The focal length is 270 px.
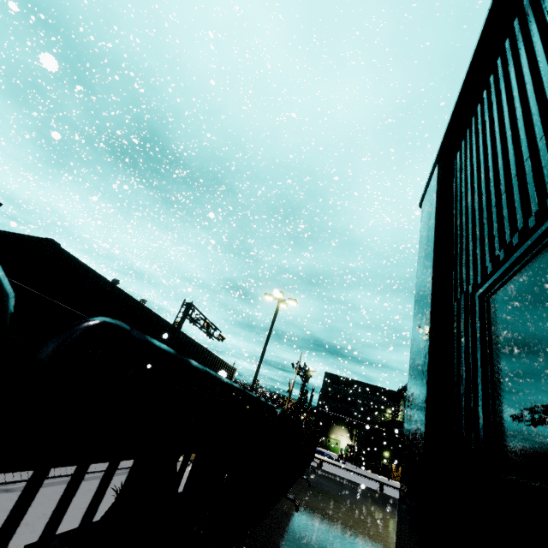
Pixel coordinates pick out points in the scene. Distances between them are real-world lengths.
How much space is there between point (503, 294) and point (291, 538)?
289cm

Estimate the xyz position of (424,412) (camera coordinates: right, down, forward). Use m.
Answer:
(1.47, 1.35, 2.67)

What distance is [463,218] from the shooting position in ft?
10.6

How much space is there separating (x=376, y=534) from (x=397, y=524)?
1049 millimetres

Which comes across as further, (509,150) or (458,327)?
(458,327)

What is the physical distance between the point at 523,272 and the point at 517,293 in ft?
0.52

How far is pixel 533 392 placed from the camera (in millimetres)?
1708

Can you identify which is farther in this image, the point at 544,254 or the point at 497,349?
the point at 497,349

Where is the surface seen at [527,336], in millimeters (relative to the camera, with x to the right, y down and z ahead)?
(1731, 425, 1875)

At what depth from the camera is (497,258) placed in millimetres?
2223

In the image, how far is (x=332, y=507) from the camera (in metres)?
4.22

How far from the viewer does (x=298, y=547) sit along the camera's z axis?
2.41 m

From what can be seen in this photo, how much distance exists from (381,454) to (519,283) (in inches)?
1956

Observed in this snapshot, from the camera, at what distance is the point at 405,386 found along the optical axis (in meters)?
47.3

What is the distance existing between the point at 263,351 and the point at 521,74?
1742cm

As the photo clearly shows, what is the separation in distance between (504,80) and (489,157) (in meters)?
0.76

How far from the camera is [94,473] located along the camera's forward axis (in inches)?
257

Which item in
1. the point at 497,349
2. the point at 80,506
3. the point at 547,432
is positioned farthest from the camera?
the point at 80,506

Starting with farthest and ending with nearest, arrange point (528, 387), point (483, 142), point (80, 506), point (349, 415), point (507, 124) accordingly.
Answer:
point (349, 415)
point (80, 506)
point (483, 142)
point (507, 124)
point (528, 387)

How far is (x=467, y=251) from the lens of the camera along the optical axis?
2.90 m

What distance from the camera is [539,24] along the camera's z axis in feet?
7.29

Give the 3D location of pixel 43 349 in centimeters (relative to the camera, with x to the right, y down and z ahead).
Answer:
(-38, 13, 45)
